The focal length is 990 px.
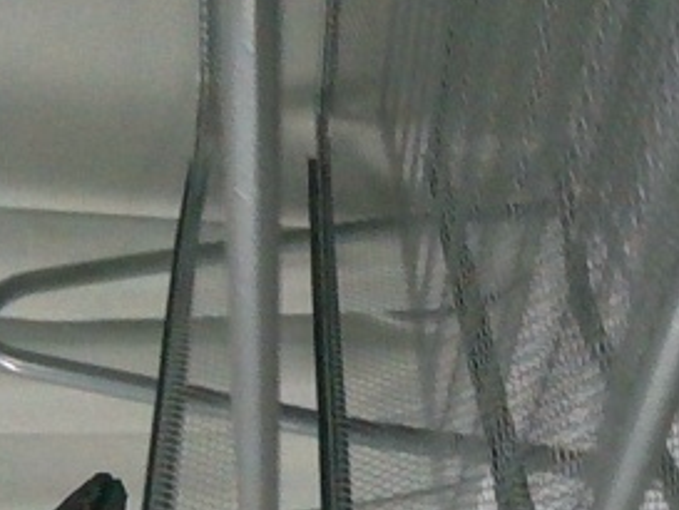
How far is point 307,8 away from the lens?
438 mm

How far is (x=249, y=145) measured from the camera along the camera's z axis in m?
0.12

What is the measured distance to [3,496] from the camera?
608 mm

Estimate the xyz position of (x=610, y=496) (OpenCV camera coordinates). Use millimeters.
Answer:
(42, 38, 151)

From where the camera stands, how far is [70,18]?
43.1 cm

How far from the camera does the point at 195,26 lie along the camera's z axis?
44.0 cm

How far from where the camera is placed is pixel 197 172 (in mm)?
438

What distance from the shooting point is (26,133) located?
0.46 m

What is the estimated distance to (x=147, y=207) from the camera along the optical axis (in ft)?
1.60

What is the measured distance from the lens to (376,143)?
475mm

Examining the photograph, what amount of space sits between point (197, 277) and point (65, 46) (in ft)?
0.46

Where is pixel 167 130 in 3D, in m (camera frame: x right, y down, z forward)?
(-0.079, -0.058, 0.467)

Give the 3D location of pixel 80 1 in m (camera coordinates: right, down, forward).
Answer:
(-0.109, -0.107, 0.427)
